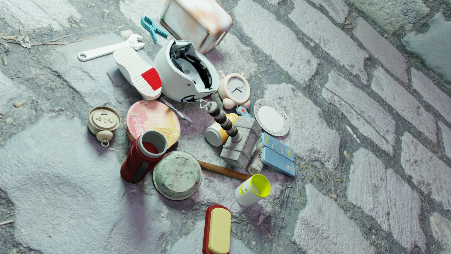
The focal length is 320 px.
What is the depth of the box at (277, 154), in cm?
127.5
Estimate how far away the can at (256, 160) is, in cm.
123.6
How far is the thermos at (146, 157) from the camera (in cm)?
90.6
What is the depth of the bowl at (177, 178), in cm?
100.5
